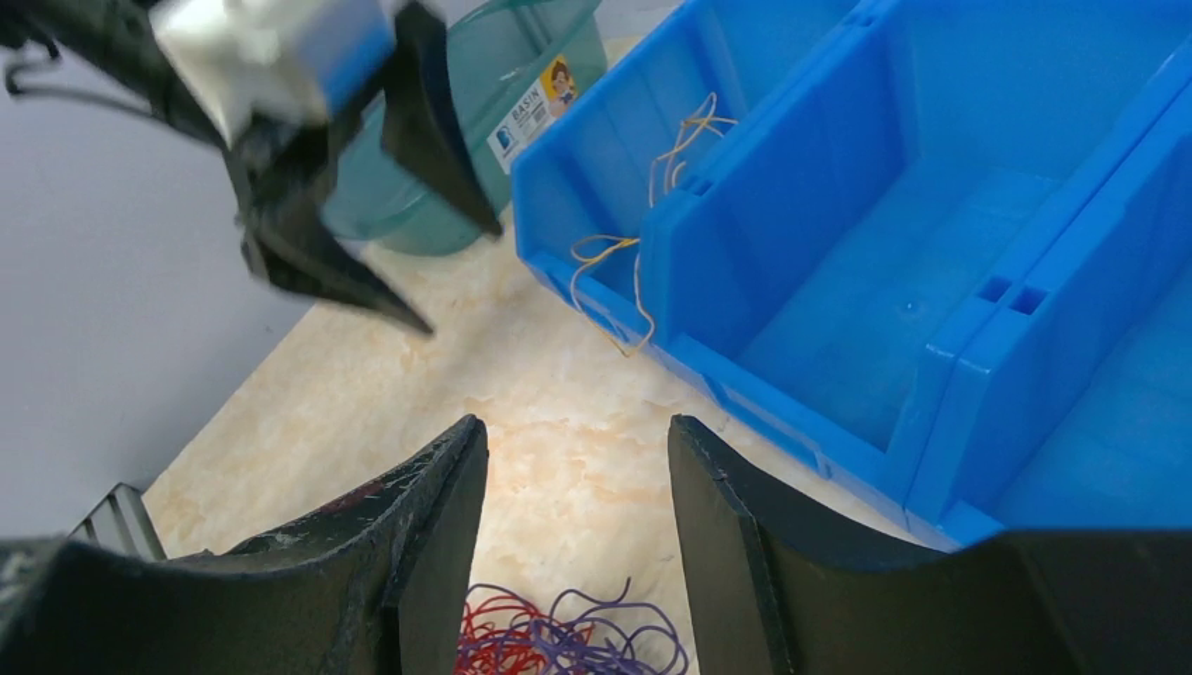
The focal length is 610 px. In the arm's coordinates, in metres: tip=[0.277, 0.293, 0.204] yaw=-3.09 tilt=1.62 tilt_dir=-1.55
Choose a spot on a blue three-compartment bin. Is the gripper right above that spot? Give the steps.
Blue three-compartment bin: at (917, 246)
Where the gripper would land: (767, 644)
Offset right in the image ≈ 0.133 m
Offset up in the image ≈ 0.198 m
Image right, in the arm's axes = (cos(yaw), sin(yaw)) = (cos(-3.09), sin(-3.09)) = (-0.999, -0.052)
Image up, in the arm's axes = (-sin(yaw), cos(yaw)) = (0.052, -0.999)
Move = offset right × image right + offset up × image up = 0.133 × (-0.999, -0.052) + 0.198 × (0.052, -0.999) = (-0.123, -0.205) m
Target = tip + move = (0.277, 0.293) + (-0.123, -0.205) = (0.154, 0.088) m
Length of the move = √((-0.123)² + (-0.205)²) = 0.239 m
Lined up (within 0.02 m)? 0.239 ≥ 0.02, so no
